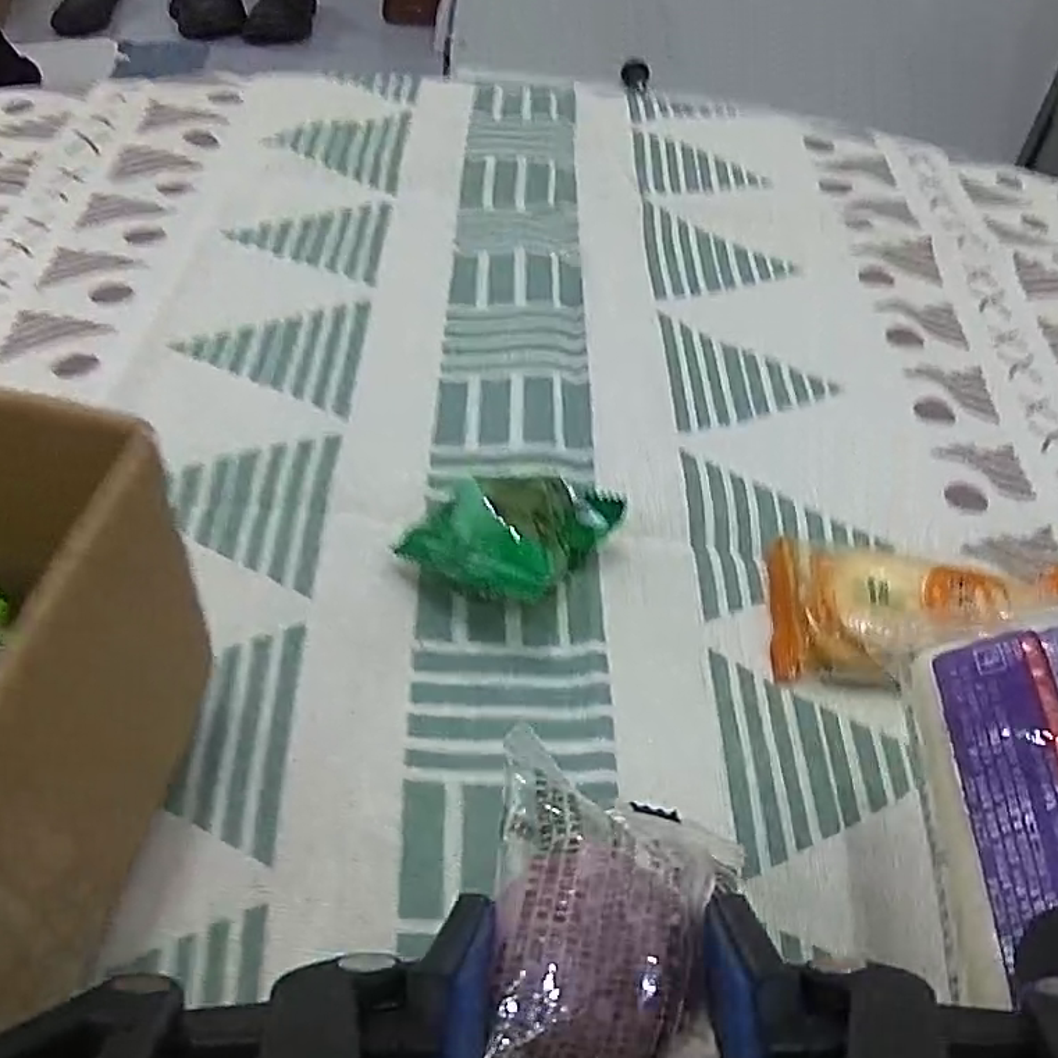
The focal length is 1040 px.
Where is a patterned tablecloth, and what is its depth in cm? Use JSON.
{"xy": [1032, 330], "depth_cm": 43.3}
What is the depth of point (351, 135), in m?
0.444
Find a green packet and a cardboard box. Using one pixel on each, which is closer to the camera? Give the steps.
Green packet: pixel (509, 537), depth: about 26.9 cm
Cardboard box: pixel (86, 634), depth: about 16.5 cm
Comparison: 16.5 < 26.9
Closer to the camera: cardboard box
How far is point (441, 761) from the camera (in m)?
0.259
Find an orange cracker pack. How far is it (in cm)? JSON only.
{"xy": [893, 608], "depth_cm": 29.1}
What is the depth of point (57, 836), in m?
0.161
